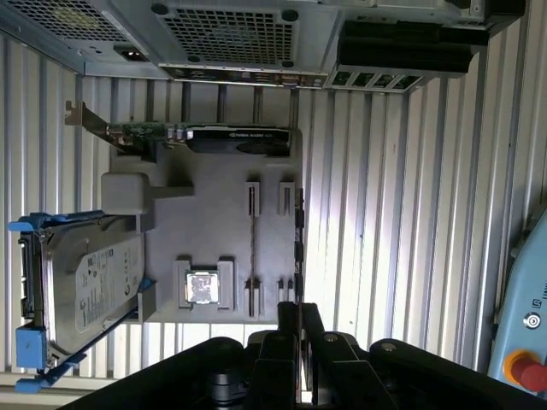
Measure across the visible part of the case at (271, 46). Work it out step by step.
True span ≈ 34.1 cm
Edge pixels: (32, 46), (473, 46)
Apparent span = 473 − 32 = 441 px
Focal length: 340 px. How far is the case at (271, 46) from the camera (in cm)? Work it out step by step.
Depth = focal length × true span ÷ apparent span = 340 × 34.1 ÷ 441 = 26.3 cm
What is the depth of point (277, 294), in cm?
37.2
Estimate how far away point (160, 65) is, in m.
0.31
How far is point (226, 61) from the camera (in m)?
0.29
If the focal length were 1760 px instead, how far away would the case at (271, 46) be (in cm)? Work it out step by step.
Depth = focal length × true span ÷ apparent span = 1760 × 34.1 ÷ 441 = 136.1 cm
